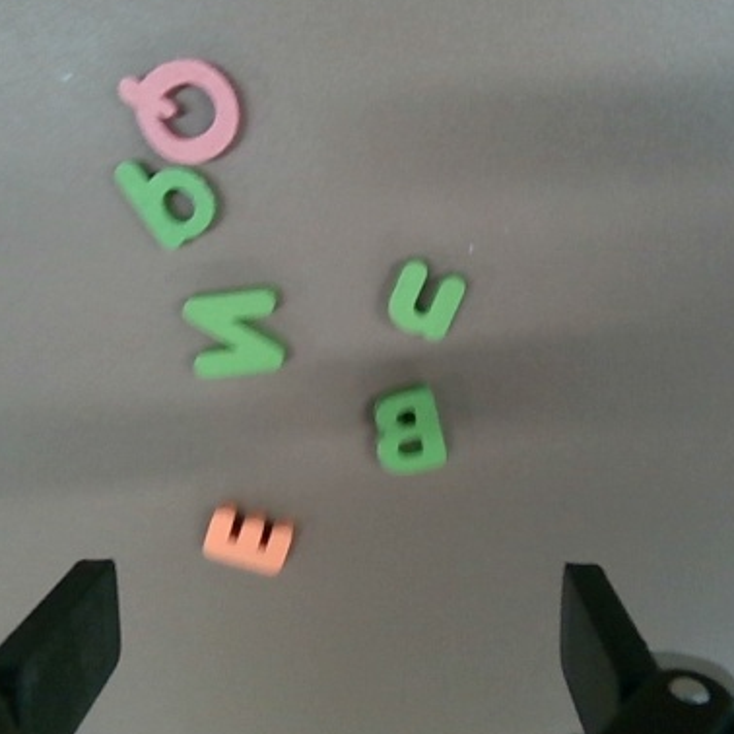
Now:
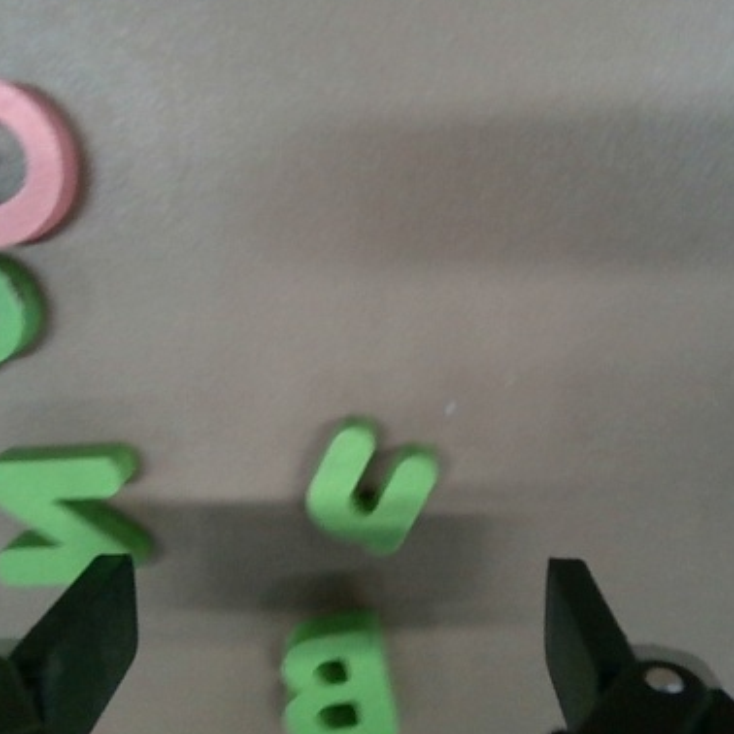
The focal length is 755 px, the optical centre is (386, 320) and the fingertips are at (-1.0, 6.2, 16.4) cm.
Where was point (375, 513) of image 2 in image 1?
[429, 313]
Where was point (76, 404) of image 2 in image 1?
[243, 259]
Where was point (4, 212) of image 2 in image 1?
[201, 141]
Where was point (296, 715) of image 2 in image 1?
[384, 448]
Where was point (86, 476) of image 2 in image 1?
[251, 303]
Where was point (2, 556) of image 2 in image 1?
[200, 359]
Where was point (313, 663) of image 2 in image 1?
[393, 412]
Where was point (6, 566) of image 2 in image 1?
[202, 365]
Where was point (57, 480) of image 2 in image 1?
[233, 307]
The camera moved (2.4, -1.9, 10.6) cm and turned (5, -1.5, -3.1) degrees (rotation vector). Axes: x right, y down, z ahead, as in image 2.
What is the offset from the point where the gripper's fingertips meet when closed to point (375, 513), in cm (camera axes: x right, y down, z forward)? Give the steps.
Same point in image 1: (429, 313)
Lens distortion: small
Corrected for the turn = (429, 313) rotated by (-5, 1.5, 3.1) degrees = (448, 382)
Disparity in y = 382 - 513 = -131 px
Pixels from centre = 382 - 320 = 62 px
Depth = (focal length * move down - pixels from centre * move ahead) / disparity = (755 * (-1.9) - 62 * 10.6) / (-131) = (-1434.5 - 657.2) / (-131) = -2091.7 / (-131) = 16.0 cm
Right of the camera = (x - centre x) * depth / focal length = (375 - 386) * 16.0 / 755 = -0.2 cm
Down from the camera = (y - centre y) * depth / focal length = (513 - 320) * 16.0 / 755 = 4.1 cm
Offset = (right, down, depth) - fingertips = (-0.2, 4.1, 16.0) - (-1.0, 6.2, 16.4) = (0.8, -2.1, -0.4) cm
Between the fingers? no
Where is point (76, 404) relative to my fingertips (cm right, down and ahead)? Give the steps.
Same point in image 1: (243, 259)
Lens distortion: small
Corrected for the turn = (243, 259) rotated by (-5, 1.5, 3.1) degrees = (266, 318)
Disparity in x = 266 - 76 = 190 px
Pixels from centre = 266 - 386 = -120 px
Depth = (focal length * move right - pixels from centre * move ahead) / disparity = (755 * 2.4 - (-120) * 10.6) / 190 = (1812 - (-1272)) / 190 = 3084 / 190 = 16.2 cm
Right of the camera = (x - centre x) * depth / focal length = (76 - 386) * 16.2 / 755 = -6.7 cm
Down from the camera = (y - centre y) * depth / focal length = (404 - 320) * 16.2 / 755 = 1.8 cm
Offset = (right, down, depth) - fingertips = (-6.7, 1.8, 16.2) - (-1.0, 6.2, 16.4) = (-5.7, -4.4, -0.2) cm
Between the fingers? no
